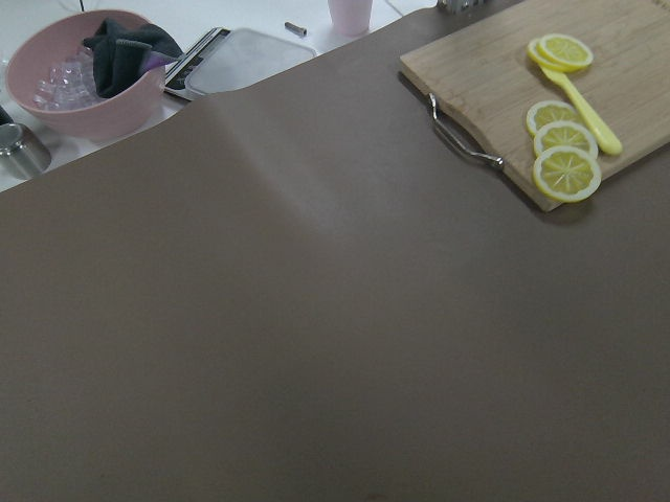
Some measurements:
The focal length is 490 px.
Of pixel (479,60) and pixel (174,403), the one in front from the camera's view is pixel (174,403).
The camera is separated from pixel (272,343) by 402 millimeters.
Looking through the camera, pixel (576,200) is about 428 millimeters away.
Measured from the camera, pixel (131,306) is 426 millimeters away.
As far as I can tell, pixel (535,231) is 438 millimeters from the camera.
Looking through the camera, pixel (561,329) is about 392 millimeters away.
Straight-line distance, pixel (535,231) to pixel (174,403): 341 millimeters.
The actual distance between pixel (561,329) and pixel (272,343) is close to 235 millimeters.
